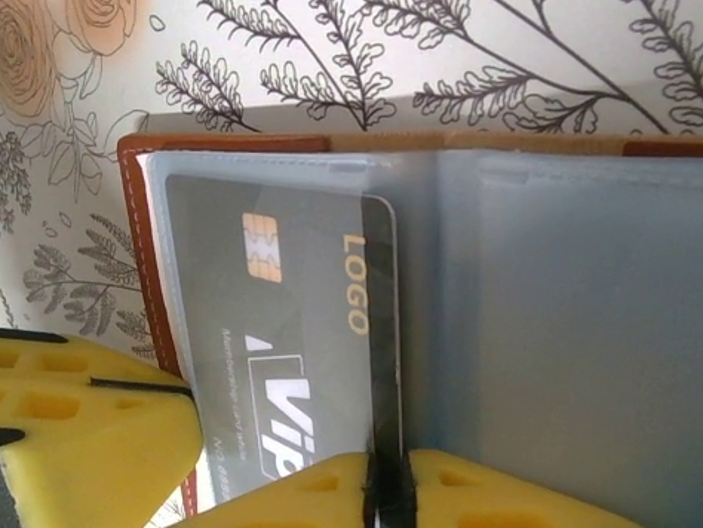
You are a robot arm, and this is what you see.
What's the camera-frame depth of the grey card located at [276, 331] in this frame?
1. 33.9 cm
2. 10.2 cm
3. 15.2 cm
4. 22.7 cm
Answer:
2
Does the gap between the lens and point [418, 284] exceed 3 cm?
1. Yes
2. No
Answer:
1
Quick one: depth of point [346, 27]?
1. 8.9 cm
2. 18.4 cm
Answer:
1
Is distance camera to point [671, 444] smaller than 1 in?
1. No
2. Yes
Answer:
1
